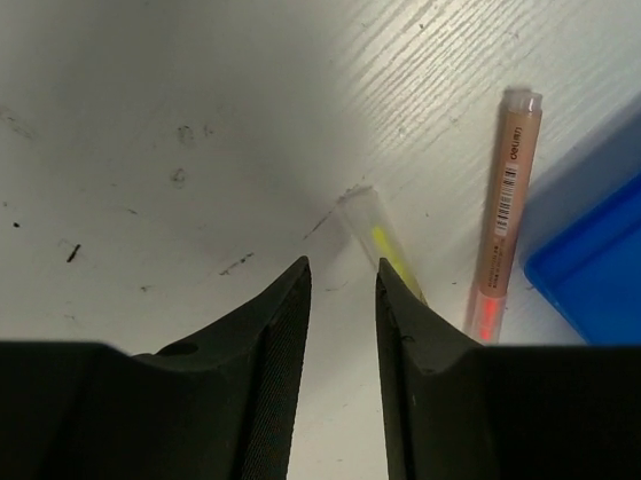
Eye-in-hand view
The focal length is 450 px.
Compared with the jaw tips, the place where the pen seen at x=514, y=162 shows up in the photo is higher.
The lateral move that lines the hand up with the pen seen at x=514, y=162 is 2.4 inches right.
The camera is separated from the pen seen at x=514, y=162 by 6.2 inches.
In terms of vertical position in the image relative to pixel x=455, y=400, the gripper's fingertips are further up.
